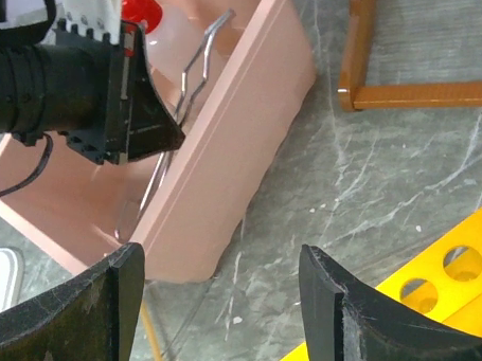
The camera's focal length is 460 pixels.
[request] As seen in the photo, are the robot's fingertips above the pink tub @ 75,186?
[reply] No
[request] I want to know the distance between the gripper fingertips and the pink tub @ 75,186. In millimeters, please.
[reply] About 386 mm
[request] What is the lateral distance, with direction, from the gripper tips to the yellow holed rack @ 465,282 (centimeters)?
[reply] Right by 13.6 cm
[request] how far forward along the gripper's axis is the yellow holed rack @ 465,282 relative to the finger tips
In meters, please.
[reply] About 0.052 m
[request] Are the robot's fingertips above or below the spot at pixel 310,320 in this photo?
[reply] Above
